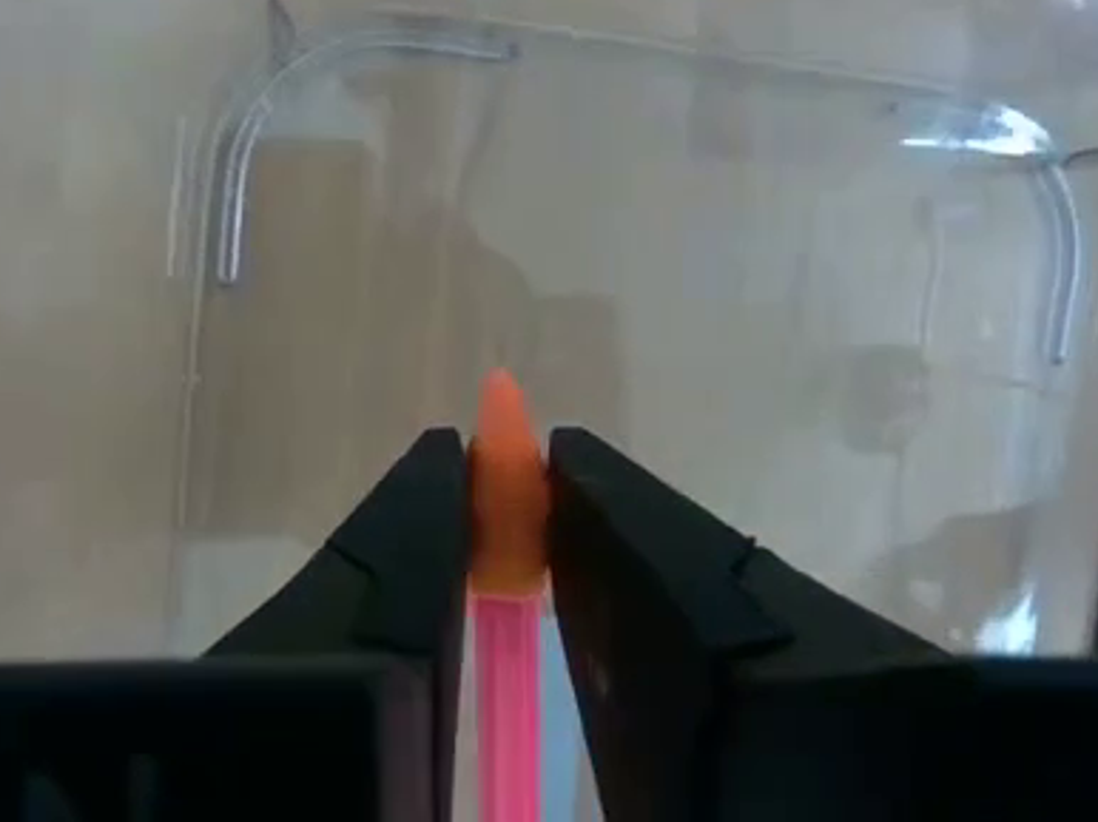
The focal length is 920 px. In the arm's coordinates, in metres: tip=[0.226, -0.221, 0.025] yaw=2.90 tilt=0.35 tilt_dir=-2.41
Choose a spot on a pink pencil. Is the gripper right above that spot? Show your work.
Pink pencil: pixel (502, 544)
Where the gripper would land: (436, 427)
Error right in the picture ≈ -0.005 m, ignoring height (the point only appears right of the landing spot because of the viewpoint)
Error up in the picture ≈ -0.003 m
Picture right, in the arm's axes = (cos(yaw), sin(yaw)) = (cos(2.90), sin(2.90)) = (-0.971, 0.239)
Picture up, in the arm's axes = (-sin(yaw), cos(yaw)) = (-0.239, -0.971)
Move = error right × picture right + error up × picture up = -0.005 × (-0.971, 0.239) + (-0.003) × (-0.239, -0.971) = (0.006, 0.002) m
Target = tip + move = (0.226, -0.221) + (0.006, 0.002) = (0.232, -0.219) m
Distance to move = √(0.006² + 0.002²) = 0.006 m
Lined up (within 0.02 m)? 0.006 < 0.02, so yes
